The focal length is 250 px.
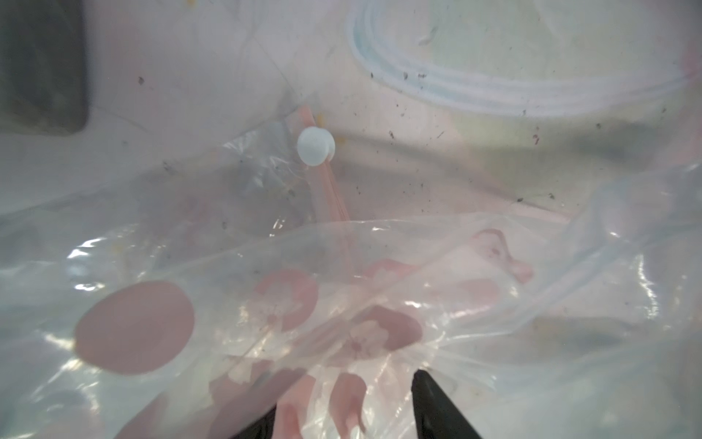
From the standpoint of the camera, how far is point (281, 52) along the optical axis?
0.388ft

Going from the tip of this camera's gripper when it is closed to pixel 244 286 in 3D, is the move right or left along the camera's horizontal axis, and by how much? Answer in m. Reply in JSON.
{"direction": "left", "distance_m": 0.051}

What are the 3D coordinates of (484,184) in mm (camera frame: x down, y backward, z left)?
(-27, -138, -79)

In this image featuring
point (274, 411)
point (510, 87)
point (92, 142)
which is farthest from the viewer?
point (510, 87)

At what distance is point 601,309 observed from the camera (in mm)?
157

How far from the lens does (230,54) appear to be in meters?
0.115

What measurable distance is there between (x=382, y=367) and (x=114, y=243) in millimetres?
151

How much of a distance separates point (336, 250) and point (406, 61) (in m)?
0.098

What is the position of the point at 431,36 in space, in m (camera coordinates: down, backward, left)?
(-0.095, -0.126, -0.045)

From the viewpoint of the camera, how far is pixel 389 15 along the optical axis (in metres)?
0.122

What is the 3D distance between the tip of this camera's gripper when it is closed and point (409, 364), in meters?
0.065

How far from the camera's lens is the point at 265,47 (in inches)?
4.61

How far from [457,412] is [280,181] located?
11.2 centimetres

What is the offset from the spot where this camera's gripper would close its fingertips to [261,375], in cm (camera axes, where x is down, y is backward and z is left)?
(2.0, -3.7, 4.4)

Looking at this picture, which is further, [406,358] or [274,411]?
[406,358]

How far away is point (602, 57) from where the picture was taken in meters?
0.138

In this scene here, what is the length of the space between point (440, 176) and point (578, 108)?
0.089 m

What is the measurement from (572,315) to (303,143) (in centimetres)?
19.0

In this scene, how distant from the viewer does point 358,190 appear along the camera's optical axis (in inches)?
5.11

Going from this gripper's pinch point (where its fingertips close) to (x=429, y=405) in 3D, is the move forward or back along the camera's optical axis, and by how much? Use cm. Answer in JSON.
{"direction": "back", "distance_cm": 2.1}

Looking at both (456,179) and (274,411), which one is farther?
(456,179)

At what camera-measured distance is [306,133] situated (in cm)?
12.4

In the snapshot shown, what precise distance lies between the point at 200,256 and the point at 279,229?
0.041 m

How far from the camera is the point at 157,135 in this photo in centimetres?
11.5

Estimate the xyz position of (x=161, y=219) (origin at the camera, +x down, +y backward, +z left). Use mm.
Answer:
(-7, -119, 88)

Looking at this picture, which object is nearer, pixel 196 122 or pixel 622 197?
pixel 196 122

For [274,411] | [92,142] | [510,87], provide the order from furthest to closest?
[510,87], [92,142], [274,411]
